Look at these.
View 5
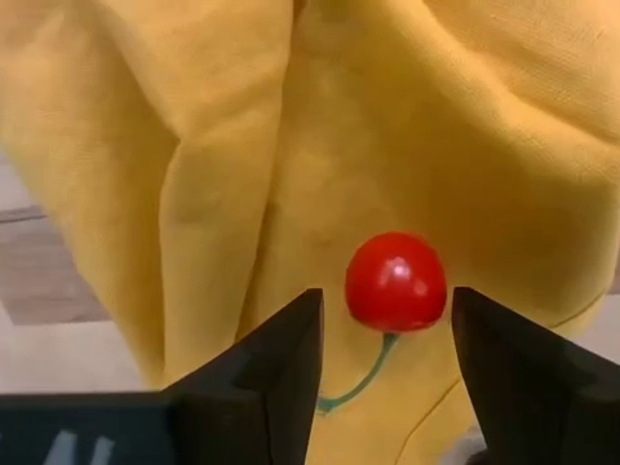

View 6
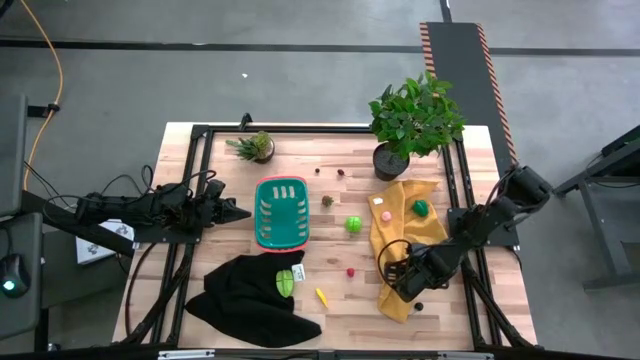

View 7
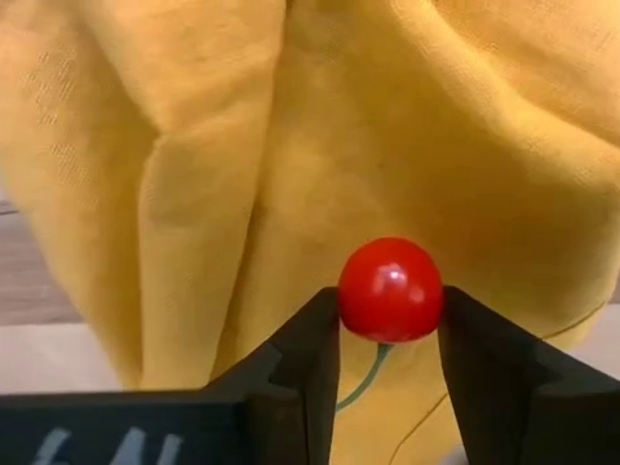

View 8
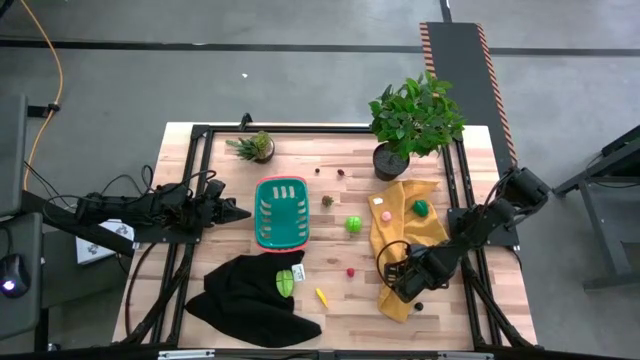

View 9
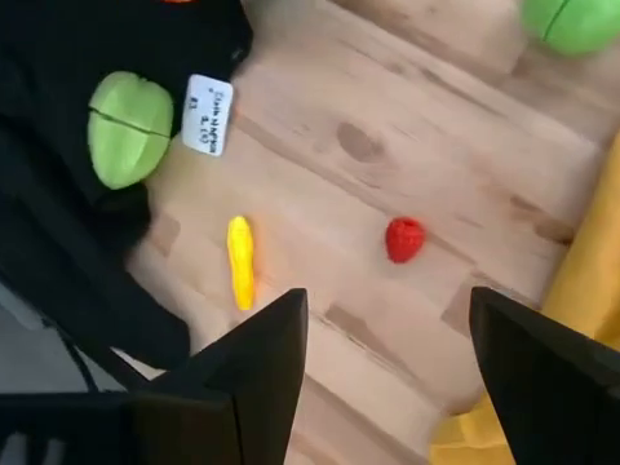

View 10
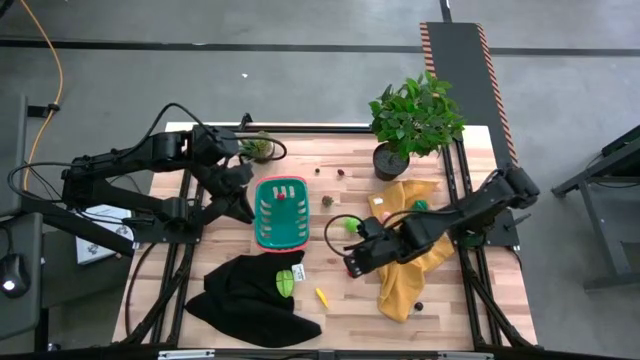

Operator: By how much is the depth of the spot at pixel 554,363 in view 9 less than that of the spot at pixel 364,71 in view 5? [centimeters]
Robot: 2.4 cm
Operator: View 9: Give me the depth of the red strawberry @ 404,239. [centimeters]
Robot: Roughly 24.2 cm
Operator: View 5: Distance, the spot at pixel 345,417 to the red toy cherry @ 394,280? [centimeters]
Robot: Roughly 5.5 cm
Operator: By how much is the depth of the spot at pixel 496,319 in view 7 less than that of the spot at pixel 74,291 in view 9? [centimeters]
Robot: 26.4 cm
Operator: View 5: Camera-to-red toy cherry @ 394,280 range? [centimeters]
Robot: Roughly 9.5 cm
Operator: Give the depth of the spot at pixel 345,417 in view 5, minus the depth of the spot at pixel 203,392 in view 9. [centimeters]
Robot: 6.7 cm
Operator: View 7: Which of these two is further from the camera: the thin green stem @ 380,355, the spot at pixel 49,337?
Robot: The spot at pixel 49,337
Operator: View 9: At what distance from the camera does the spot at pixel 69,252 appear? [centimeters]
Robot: Roughly 32.9 cm
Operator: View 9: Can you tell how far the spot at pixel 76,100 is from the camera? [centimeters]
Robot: Roughly 31.1 cm
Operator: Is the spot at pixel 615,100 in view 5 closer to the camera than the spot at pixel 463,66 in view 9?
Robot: Yes
